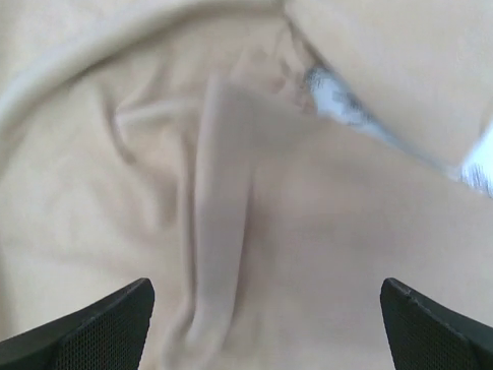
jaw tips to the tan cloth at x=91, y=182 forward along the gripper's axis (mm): 80
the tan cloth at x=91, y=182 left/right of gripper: left
